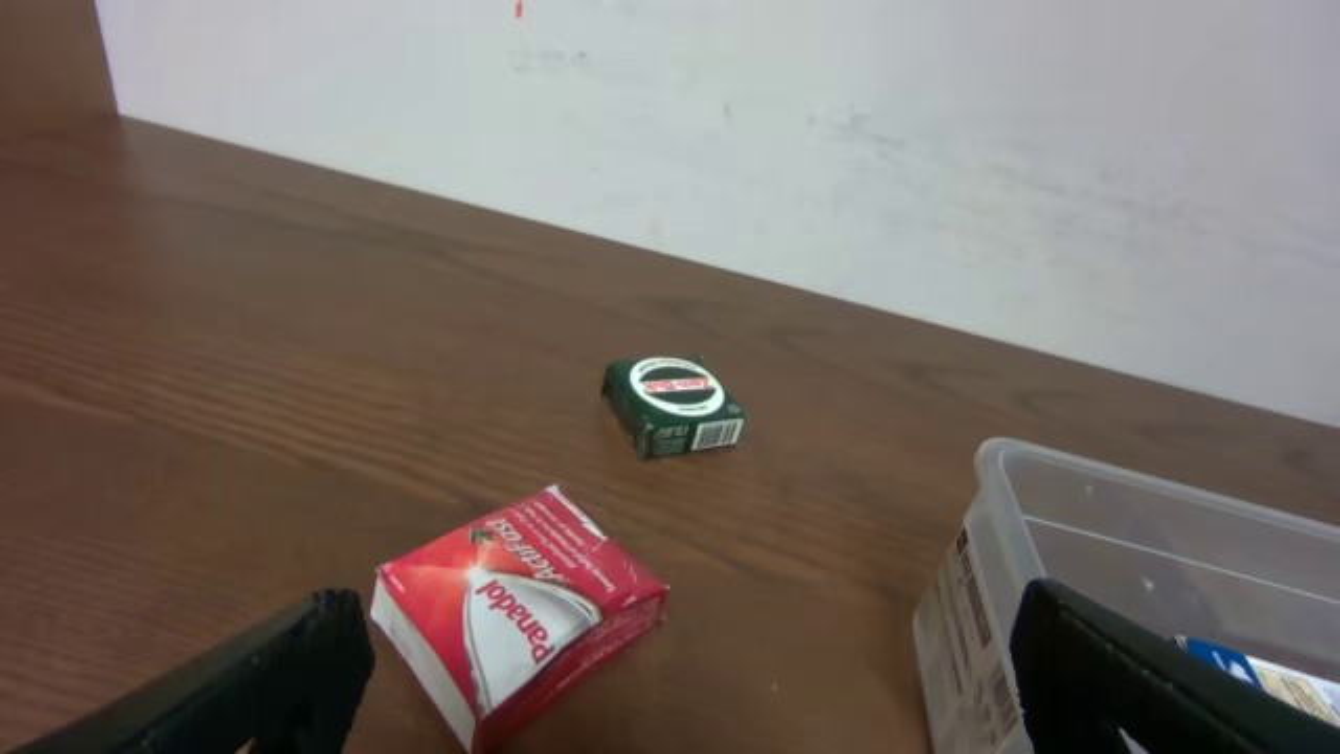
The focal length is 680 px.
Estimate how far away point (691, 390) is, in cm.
39.3
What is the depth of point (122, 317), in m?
0.38
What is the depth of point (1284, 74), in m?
0.49
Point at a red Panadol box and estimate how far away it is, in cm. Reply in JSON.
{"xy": [518, 597], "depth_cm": 24.1}
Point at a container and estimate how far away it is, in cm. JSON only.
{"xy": [1211, 566], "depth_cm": 29.3}
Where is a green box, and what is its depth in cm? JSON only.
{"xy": [677, 409], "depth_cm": 37.5}
